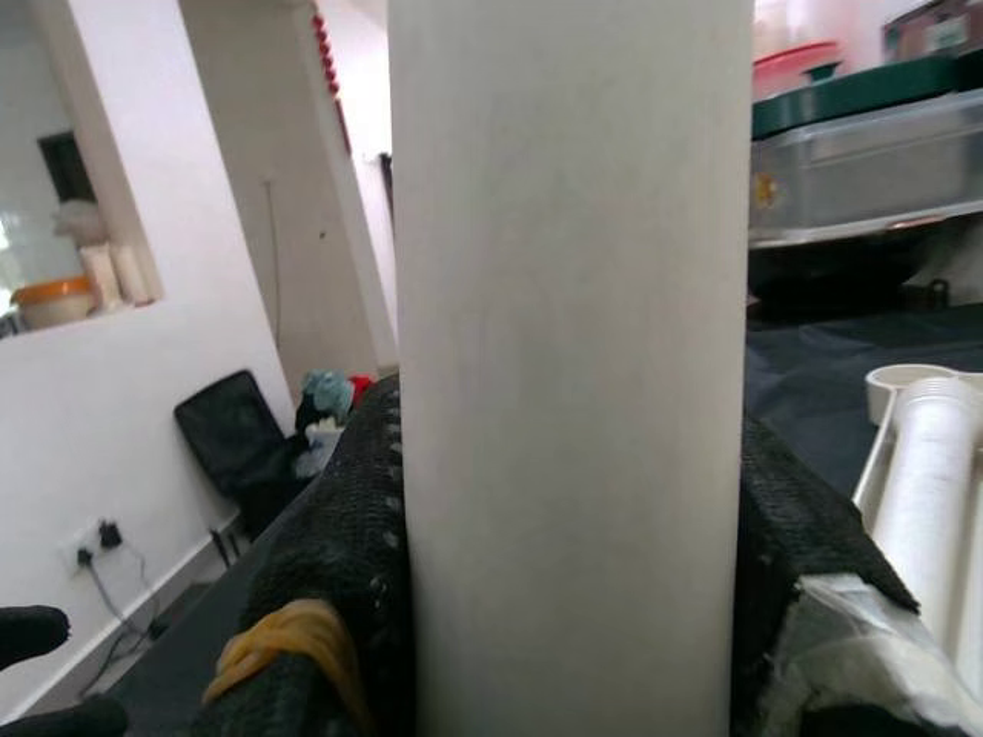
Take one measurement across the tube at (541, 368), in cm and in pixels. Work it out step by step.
True size ~ 3.3 cm
Edge pixels: (400, 368), (742, 368)
Size in the image = 742 - 400 = 342 px
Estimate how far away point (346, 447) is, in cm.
7.2
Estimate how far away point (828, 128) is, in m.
0.812
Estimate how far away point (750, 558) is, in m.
0.062
